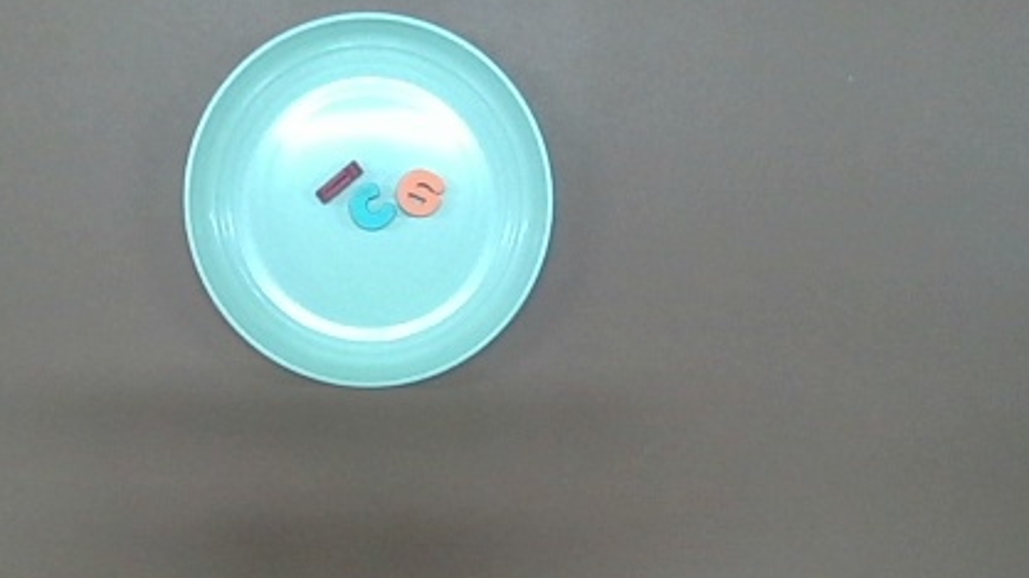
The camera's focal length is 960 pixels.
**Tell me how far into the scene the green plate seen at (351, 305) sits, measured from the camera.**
From where the picture was taken, the green plate seen at (351, 305) is about 53.6 centimeters away.

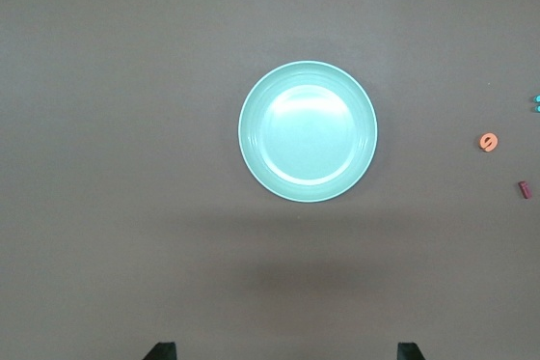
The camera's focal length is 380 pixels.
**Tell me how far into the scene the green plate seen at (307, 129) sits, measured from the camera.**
From where the picture was taken, the green plate seen at (307, 129) is about 54.6 centimeters away.

